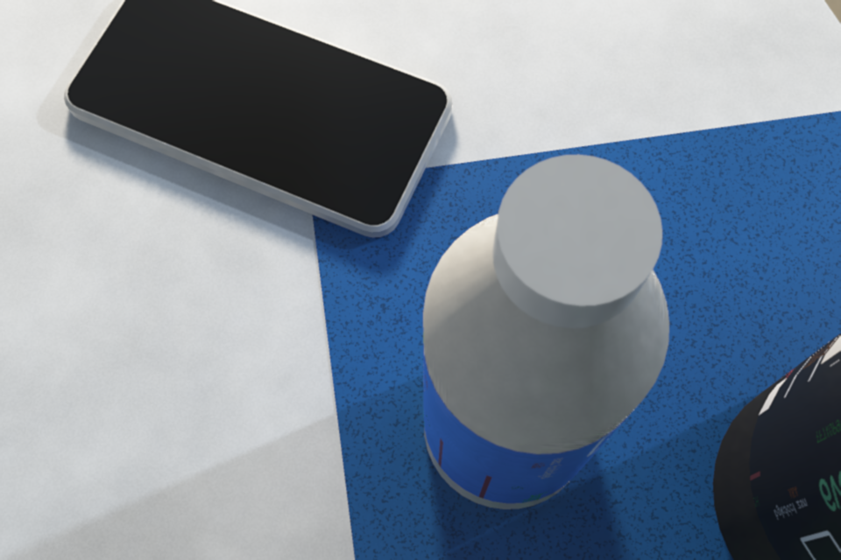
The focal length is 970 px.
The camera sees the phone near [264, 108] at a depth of 0.373 m.
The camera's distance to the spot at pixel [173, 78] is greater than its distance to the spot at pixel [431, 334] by 0.157 m.
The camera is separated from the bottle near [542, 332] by 0.191 m.
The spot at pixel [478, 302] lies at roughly 0.202 m from the camera.
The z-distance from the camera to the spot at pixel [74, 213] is 0.368 m.
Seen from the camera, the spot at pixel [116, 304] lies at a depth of 0.355 m.
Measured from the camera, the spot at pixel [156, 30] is 0.386 m away.
